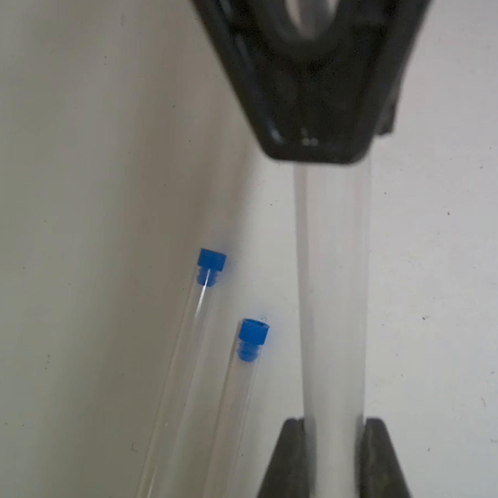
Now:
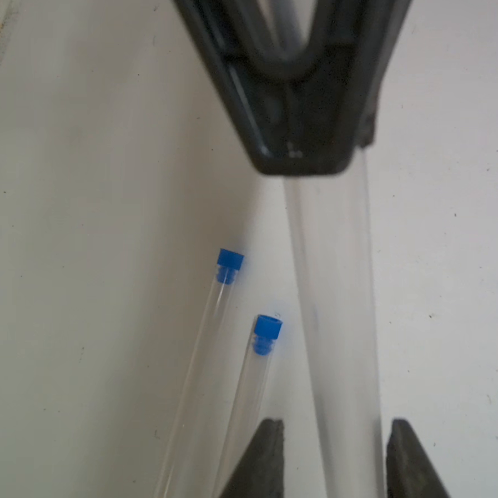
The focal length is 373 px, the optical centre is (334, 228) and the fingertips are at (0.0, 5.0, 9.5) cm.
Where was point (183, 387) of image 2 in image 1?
[162, 397]
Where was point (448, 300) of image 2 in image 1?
[442, 301]
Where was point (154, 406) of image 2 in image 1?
[130, 417]
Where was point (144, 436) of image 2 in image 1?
[119, 449]
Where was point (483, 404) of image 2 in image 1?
[478, 407]
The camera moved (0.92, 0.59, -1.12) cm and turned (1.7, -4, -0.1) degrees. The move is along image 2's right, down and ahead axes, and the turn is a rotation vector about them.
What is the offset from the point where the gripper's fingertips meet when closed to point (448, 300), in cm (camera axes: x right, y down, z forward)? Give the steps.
Match in image 1: (442, 301)
Lens distortion: small
With the camera's turn undone = (442, 301) rotated by (-1.7, 4, 0.1) degrees = (472, 315)
Disparity in x = 472 - 448 = 24 px
Pixels from centre = 472 - 334 = 138 px
Depth = (focal length * move right - pixels from centre * move ahead) / disparity = (373 * 0.92 - 138 * (-1.12)) / 24 = (343.16 - (-154.56)) / 24 = 497.72 / 24 = 20.7 cm
Right of the camera ~ 6.4 cm
Down from the camera ~ 3.7 cm
Offset = (right, down, depth) - fingertips = (6.4, 3.7, 20.7) - (0.0, 5.0, 9.5) = (6.4, -1.3, 11.2) cm
Would closing now pinch that exact spot? no
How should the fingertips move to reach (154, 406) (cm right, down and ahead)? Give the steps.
Match in image 1: (130, 417)
Lens distortion: small
With the camera's turn undone = (130, 417) rotated by (-1.7, 4, 0.1) degrees = (160, 424)
Disparity in y = 424 - 406 = 18 px
Pixels from centre = 424 - 228 = 196 px
Depth = (focal length * move down - pixels from centre * move ahead) / disparity = (373 * 0.59 - 196 * (-1.12)) / 18 = (220.07 - (-219.52)) / 18 = 439.59 / 18 = 24.4 cm
Right of the camera ~ -11.8 cm
Down from the camera ~ 10.9 cm
Offset = (right, down, depth) - fingertips = (-11.8, 10.9, 24.4) - (0.0, 5.0, 9.5) = (-11.8, 5.9, 14.9) cm
Would closing now pinch that exact spot? no
